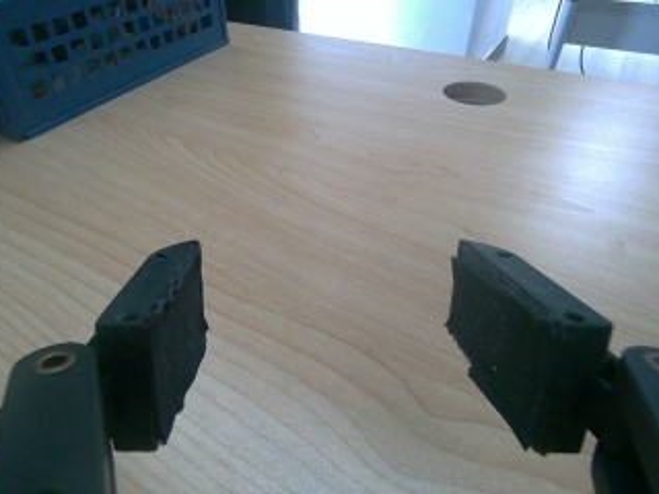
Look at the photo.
- In this picture, how far from the camera is the point at <515, 159>?
- 300 mm
- In terms of distance from the camera, does the point at <97, 235> exceed the point at <573, 114>?
- no
- How far is it from the point at <40, 213> over to the point at <573, 114>?
- 377 mm
- Which one is closer to the lens, the point at <110, 79> or the point at <40, 213>, in this image?
- the point at <40, 213>
